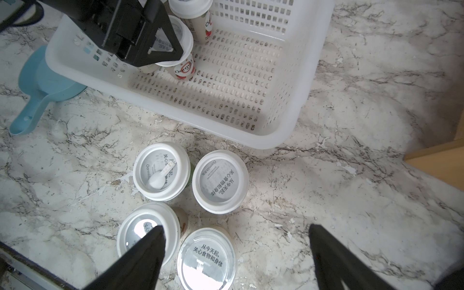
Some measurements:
How far forward, along the gripper's axis, is the yogurt cup at pixel (x=185, y=67) from the tips of the jaws? Answer in cm.
Answer:
23 centimetres
how much do i slide the jaws over and up or down so they're lined up on the yogurt cup at pixel (x=185, y=67)
Answer in cm.
Answer:
left by 8 centimetres, up by 7 centimetres
